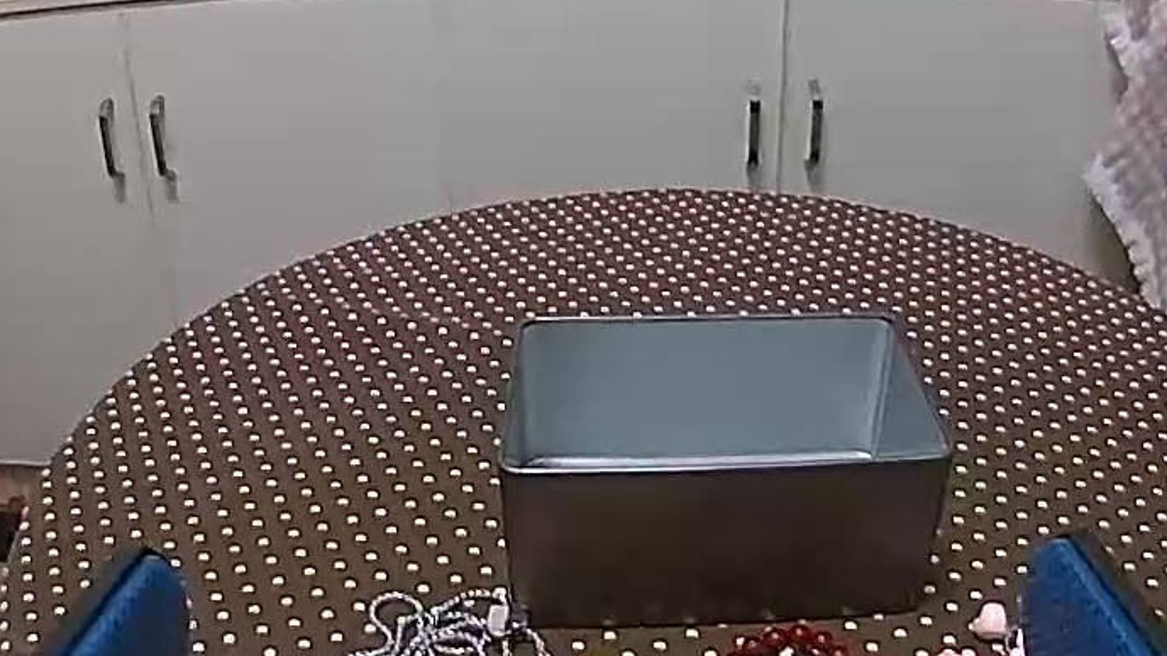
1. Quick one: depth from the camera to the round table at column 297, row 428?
43.6 cm or so.
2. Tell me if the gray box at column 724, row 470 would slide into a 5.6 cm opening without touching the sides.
no
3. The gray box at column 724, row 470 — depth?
The depth is 30.6 cm.
